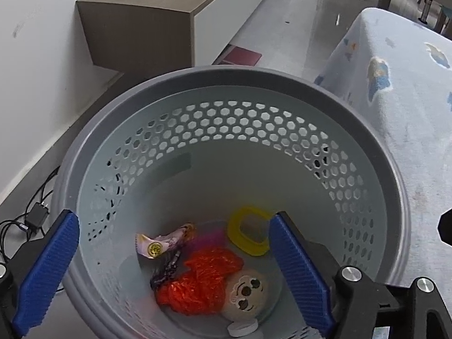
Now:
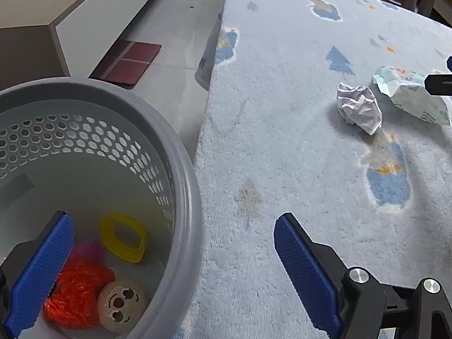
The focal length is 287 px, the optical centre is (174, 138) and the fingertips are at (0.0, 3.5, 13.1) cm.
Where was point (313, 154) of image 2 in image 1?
[450, 174]
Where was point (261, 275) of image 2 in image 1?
[430, 254]
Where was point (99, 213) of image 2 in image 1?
[238, 203]
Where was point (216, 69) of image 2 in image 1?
[381, 94]
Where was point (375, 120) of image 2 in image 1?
out of view
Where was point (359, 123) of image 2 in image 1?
out of view
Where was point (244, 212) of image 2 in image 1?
[419, 208]
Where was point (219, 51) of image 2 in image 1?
[378, 78]
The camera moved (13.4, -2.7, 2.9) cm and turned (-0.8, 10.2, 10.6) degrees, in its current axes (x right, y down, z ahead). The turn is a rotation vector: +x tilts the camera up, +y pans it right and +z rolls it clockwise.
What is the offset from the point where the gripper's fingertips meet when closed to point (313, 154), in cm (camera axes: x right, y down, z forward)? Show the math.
In image 1: (450, 174)
Lens distortion: too large to triangulate
Estimated depth ≈ 20.3 cm
Right of the camera ≈ 10.7 cm
Down from the camera ≈ 1.2 cm
From the fingertips = (right, down, depth) - fingertips = (10.7, 1.2, 20.3) - (0.0, 3.5, 13.1) = (10.7, -2.3, 7.2) cm
Would the fingertips close on that exact spot? no
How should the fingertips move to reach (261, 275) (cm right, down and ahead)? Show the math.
In image 1: (430, 254)
Lens distortion: too large to triangulate
Estimated depth ≈ 14.8 cm
Right of the camera ≈ 5.0 cm
Down from the camera ≈ 8.0 cm
From the fingertips = (right, down, depth) - fingertips = (5.0, 8.0, 14.8) - (0.0, 3.5, 13.1) = (5.0, 4.5, 1.7) cm
Would the fingertips close on that exact spot? no
